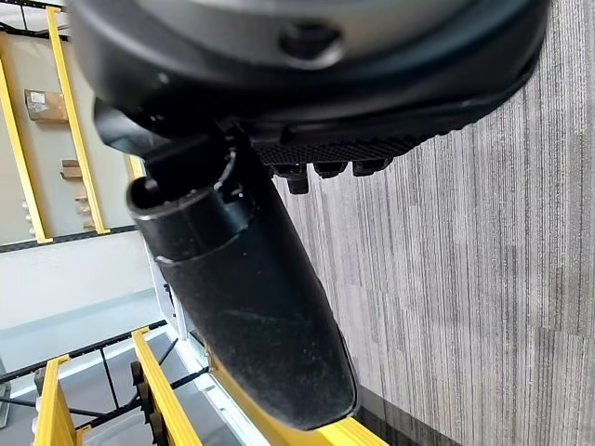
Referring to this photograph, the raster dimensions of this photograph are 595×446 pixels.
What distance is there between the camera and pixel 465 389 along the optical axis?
0.722 metres

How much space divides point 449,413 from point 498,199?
601 mm

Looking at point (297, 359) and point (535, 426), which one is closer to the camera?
point (297, 359)

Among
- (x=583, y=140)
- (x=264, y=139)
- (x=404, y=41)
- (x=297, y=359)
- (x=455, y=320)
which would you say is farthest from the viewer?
(x=455, y=320)

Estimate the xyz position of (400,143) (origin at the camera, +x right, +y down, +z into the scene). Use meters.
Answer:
(0.028, -0.024, 0.075)

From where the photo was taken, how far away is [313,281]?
9.6 centimetres

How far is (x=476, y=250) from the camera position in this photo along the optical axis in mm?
628

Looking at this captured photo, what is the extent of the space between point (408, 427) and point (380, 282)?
48.2cm

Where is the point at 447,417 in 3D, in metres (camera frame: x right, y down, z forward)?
(0.423, 0.512, 0.782)

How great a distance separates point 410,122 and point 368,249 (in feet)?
2.785

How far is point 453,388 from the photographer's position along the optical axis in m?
0.748

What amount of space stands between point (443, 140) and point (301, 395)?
0.680 m

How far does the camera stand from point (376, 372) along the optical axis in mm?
968

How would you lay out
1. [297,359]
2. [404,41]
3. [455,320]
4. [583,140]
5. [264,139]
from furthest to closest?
1. [455,320]
2. [583,140]
3. [297,359]
4. [264,139]
5. [404,41]

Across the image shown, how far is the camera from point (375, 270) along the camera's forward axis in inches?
34.67

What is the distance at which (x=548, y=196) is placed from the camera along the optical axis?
0.509m

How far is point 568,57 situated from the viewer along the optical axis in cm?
44.0

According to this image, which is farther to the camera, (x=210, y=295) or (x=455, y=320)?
(x=455, y=320)

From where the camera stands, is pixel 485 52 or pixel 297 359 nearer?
pixel 485 52

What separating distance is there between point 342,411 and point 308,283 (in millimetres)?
52

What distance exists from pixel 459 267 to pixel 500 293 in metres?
0.094

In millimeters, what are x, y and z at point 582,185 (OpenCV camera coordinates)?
(483, -84, 466)

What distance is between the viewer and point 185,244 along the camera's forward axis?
0.233 ft
